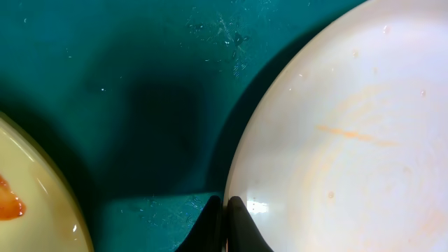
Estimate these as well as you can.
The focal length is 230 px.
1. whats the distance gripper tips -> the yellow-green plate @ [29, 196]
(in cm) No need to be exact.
8cm.
